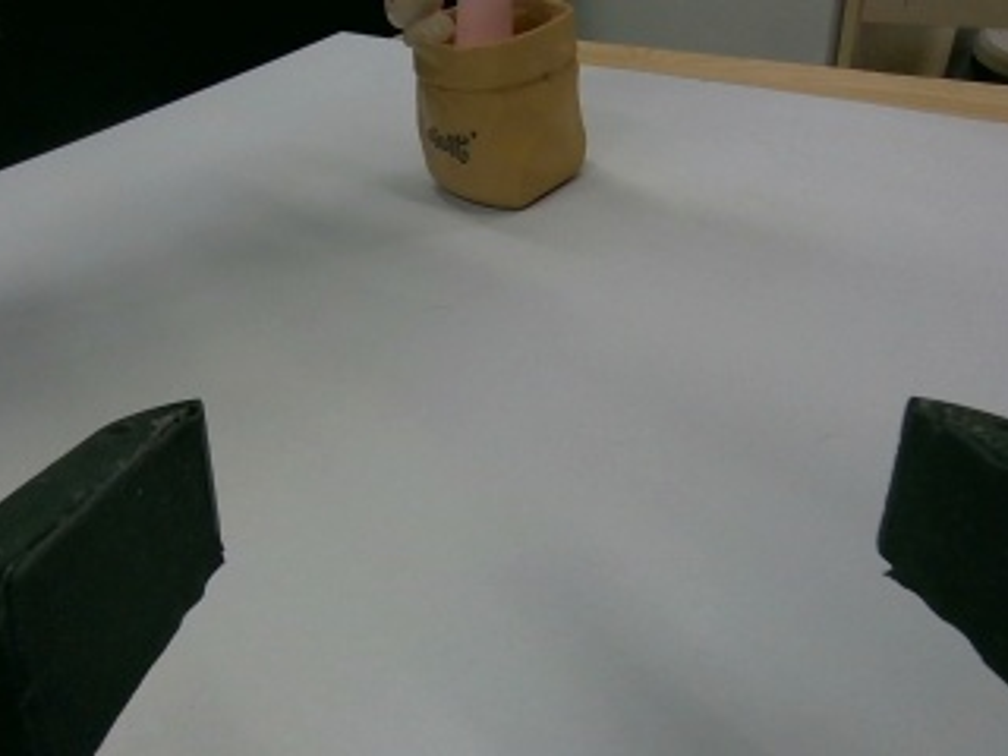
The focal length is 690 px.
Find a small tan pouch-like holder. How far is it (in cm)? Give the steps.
Position in the image: (496, 92)
Edge pixels: (494, 44), (507, 204)
Size in pixels = √((507 − 494)² + (204 − 44)²) = 161 px
Actual size ≈ 7.0 cm
Depth = focal length × actual size ÷ size in pixels = 690 × 7.0 ÷ 161 = 30.0 cm
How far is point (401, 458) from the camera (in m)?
0.219
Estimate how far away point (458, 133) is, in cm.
31.2
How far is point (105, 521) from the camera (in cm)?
6.8
